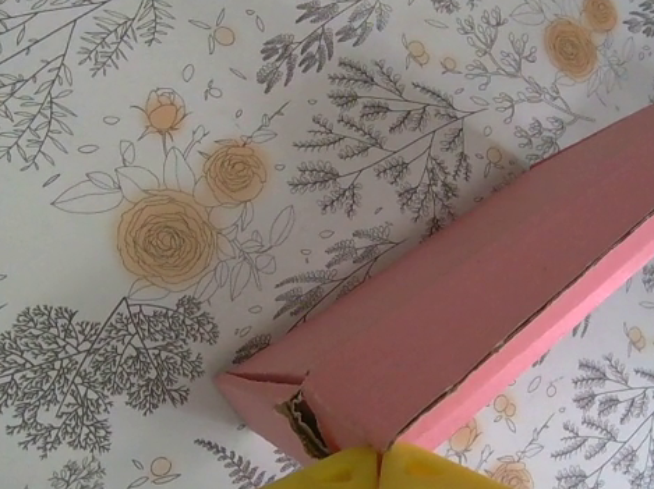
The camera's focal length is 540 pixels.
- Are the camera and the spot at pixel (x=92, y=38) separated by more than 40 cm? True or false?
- false
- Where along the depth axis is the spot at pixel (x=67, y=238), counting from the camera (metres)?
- 0.220 m, roughly.
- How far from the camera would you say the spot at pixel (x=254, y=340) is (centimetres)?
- It's roughly 23.3 cm from the lens.
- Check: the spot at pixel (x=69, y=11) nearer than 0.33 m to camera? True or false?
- true
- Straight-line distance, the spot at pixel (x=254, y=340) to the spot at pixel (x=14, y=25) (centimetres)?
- I'd say 15.9 cm.
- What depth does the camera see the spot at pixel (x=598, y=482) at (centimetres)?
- It's roughly 27.1 cm from the lens.
